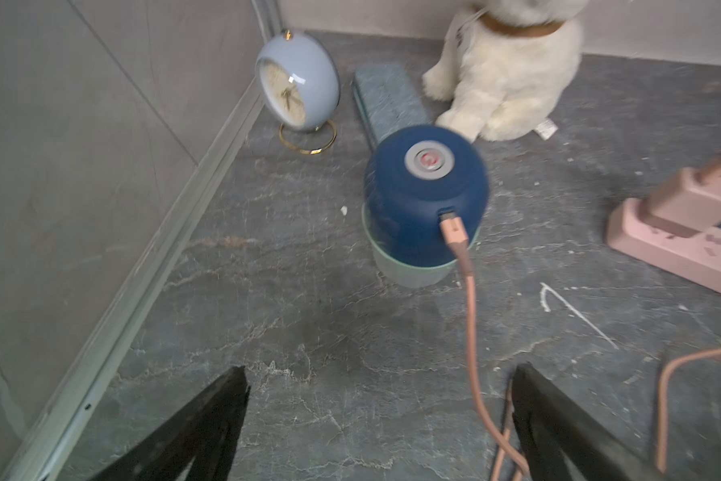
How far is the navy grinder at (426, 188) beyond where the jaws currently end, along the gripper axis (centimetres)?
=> 8.8 centimetres
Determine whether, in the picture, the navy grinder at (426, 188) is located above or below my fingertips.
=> above
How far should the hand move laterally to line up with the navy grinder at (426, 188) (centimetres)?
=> right: 2.8 centimetres
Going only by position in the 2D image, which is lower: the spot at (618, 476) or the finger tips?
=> the spot at (618, 476)
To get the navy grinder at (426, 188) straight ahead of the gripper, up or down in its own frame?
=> up
